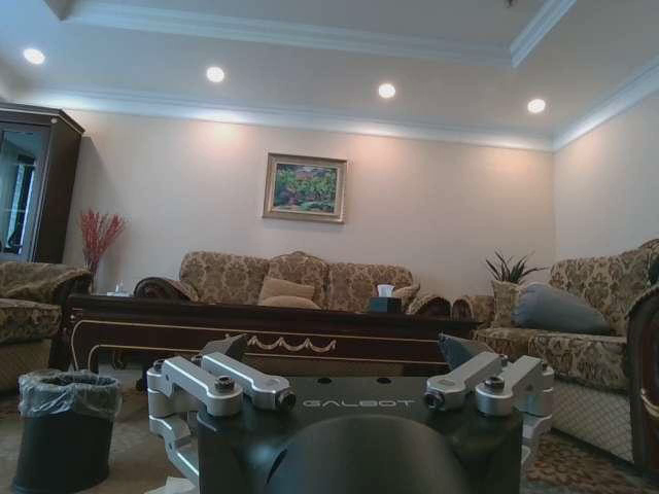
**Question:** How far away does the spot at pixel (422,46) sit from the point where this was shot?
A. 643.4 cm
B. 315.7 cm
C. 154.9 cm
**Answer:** B. 315.7 cm

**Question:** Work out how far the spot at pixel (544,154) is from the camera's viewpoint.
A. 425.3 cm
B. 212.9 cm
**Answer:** A. 425.3 cm

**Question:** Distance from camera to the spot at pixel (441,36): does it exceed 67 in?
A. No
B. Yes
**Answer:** B. Yes

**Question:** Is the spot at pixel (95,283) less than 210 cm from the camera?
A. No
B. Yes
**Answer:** A. No

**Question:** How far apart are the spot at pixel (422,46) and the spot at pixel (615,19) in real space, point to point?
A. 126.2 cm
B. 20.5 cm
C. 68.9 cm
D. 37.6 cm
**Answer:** A. 126.2 cm

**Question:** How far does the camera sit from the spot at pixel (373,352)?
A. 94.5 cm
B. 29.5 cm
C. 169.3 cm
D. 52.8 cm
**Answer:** C. 169.3 cm

